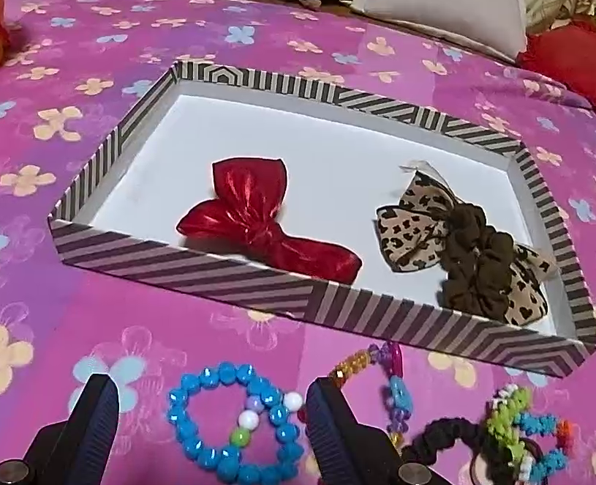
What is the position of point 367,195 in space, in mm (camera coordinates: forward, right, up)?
(331, 52, 34)

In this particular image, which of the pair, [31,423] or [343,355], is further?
[343,355]

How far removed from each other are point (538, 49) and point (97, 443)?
1.05m

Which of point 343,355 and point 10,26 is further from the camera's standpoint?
point 10,26

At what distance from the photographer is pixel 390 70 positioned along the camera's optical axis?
52.9 cm

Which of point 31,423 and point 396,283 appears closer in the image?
point 31,423

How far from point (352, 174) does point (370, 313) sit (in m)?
0.15

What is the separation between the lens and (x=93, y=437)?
0.09 metres

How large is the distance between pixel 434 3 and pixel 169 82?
0.73 metres

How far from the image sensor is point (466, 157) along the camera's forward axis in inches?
15.82

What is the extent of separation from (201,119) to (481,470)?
13.00 inches

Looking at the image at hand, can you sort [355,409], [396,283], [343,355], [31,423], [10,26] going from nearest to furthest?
1. [31,423]
2. [355,409]
3. [343,355]
4. [396,283]
5. [10,26]

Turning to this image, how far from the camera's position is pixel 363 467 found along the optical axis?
8.3cm

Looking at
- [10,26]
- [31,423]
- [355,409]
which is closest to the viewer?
[31,423]

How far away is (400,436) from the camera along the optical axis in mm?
198

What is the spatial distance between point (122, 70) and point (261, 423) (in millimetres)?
399

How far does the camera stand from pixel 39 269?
0.23m

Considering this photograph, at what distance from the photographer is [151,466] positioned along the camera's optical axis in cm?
17.1

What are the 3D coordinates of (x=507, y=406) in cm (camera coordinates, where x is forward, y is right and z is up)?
(20.5, 11.2, -8.0)

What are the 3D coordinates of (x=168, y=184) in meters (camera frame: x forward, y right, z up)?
(0.303, -0.089, 0.041)

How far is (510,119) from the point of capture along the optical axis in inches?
20.44

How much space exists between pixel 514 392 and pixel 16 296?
280 mm

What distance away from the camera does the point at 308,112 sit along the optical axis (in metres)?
0.40
